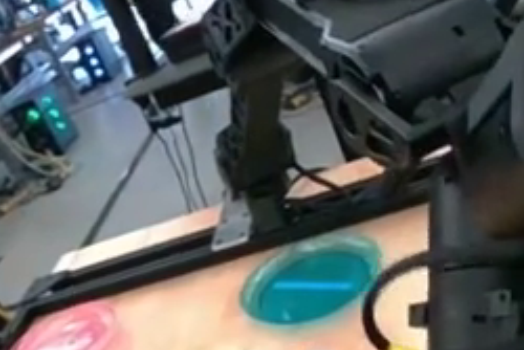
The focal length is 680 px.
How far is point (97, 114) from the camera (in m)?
5.656
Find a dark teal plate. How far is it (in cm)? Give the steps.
Position in the image: (304, 286)
Edge pixels: (248, 313), (377, 248)
Span in the image = √((377 − 248)² + (313 − 248)²) = 144 px
Physical span ≈ 15.9 cm
Depth = focal length × physical span / span in the image = 680 × 15.9 / 144 = 75.1 cm
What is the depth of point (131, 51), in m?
1.303
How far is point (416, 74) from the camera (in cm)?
28.6
